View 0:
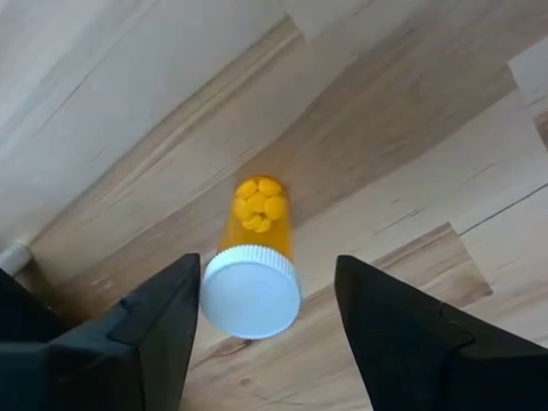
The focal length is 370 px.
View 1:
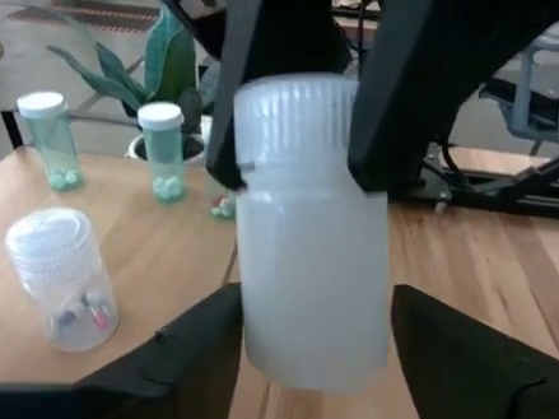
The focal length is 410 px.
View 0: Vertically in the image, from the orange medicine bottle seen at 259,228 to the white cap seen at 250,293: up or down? down
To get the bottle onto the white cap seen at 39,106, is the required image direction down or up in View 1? up
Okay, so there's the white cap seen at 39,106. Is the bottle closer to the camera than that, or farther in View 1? closer
